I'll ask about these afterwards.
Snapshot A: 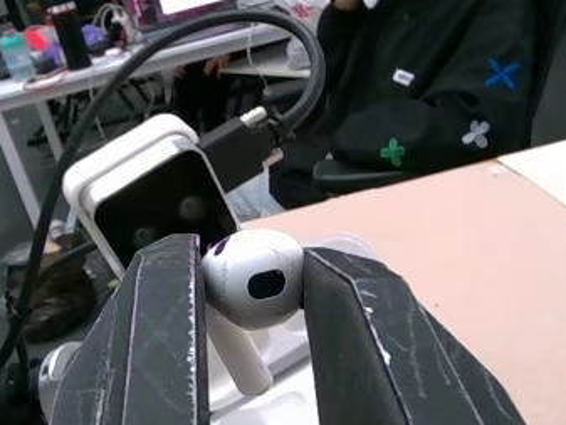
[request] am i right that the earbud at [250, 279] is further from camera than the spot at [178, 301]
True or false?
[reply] True.
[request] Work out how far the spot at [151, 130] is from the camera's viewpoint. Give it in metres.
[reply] Roughly 0.214 metres.
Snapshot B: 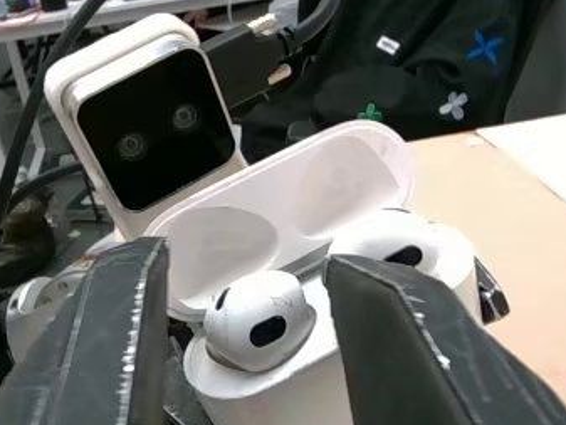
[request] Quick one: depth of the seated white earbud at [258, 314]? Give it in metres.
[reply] Roughly 0.130 metres.
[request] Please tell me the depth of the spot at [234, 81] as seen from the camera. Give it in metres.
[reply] Roughly 0.199 metres.
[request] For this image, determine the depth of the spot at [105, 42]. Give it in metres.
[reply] Roughly 0.188 metres.
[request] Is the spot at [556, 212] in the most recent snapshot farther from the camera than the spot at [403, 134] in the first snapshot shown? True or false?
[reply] False.
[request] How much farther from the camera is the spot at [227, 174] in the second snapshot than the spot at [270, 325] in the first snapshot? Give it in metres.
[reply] 0.092 metres.
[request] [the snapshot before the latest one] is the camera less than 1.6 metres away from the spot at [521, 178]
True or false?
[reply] True.
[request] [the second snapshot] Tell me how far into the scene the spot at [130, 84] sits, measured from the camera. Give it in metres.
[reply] Roughly 0.176 metres.
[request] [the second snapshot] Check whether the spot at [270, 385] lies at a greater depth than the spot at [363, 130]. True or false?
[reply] False.
